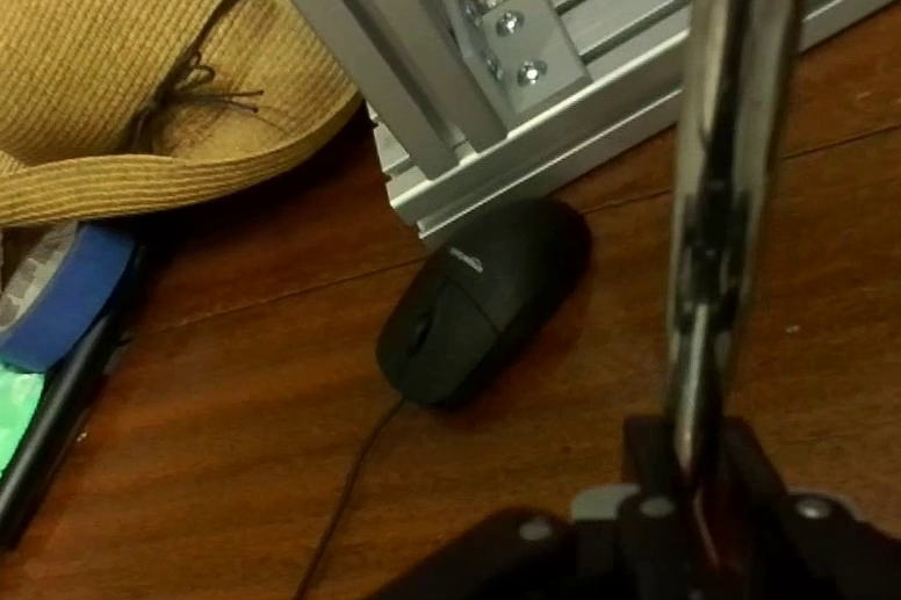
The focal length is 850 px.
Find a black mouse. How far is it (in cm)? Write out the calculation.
Location: (491, 286)
Opposite edges: (395, 387), (565, 206)
Size in pixels = √((565 - 395)² + (387 - 206)²) = 248 px
Real size ≈ 10.3 cm
Depth = focal length · real size / size in pixels = 850 · 10.3 / 248 = 35.3 cm
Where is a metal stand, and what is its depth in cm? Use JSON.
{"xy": [517, 86], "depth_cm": 35.5}
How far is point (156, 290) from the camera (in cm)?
48.1
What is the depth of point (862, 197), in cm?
31.5
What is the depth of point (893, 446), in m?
0.268
